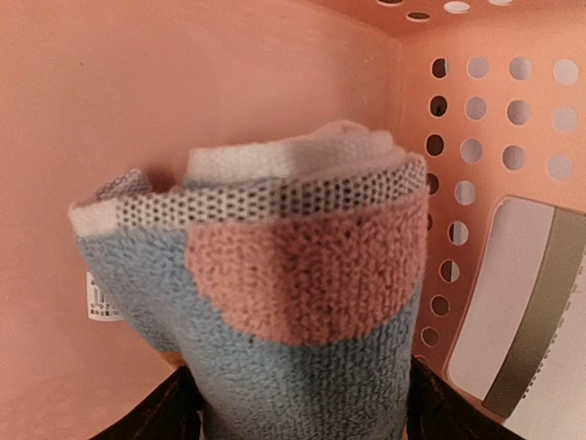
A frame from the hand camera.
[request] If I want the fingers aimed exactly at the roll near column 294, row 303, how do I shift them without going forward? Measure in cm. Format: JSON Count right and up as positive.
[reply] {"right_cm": -0.2, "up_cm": 5.0}
